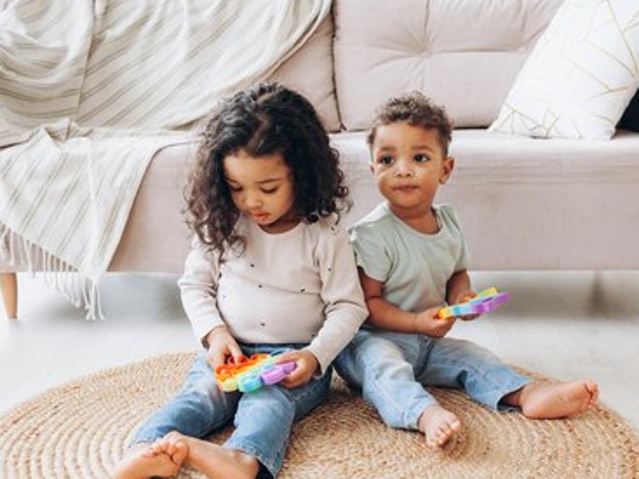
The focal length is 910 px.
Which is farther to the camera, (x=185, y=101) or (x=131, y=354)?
(x=185, y=101)

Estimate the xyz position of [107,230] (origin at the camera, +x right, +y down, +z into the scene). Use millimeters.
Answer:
(-447, -18, 1928)

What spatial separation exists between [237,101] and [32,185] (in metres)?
0.72

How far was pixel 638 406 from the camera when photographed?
1.47m

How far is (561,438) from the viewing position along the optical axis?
1323 millimetres

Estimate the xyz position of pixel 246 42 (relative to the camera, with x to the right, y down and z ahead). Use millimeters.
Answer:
(-193, -519, 2439)

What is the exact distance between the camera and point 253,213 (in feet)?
4.60

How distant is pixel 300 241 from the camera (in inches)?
57.3

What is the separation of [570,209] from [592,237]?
79 millimetres

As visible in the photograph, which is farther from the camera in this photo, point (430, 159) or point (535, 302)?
point (535, 302)

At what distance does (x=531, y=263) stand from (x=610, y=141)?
1.04ft

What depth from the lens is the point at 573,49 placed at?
2189 mm

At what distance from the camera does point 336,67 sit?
98.7 inches

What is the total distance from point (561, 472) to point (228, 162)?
65cm

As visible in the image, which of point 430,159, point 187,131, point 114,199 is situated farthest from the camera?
point 187,131

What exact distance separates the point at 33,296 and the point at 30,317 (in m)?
0.22

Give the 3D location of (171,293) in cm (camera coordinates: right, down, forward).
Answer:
(-37, 14, 230)

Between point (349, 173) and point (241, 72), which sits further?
point (241, 72)

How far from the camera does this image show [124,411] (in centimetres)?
146

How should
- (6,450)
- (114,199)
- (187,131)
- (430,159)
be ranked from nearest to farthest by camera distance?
1. (6,450)
2. (430,159)
3. (114,199)
4. (187,131)

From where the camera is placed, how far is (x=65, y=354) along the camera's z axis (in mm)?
1815

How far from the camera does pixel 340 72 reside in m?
2.50

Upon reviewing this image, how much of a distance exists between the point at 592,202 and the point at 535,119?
1.08 ft
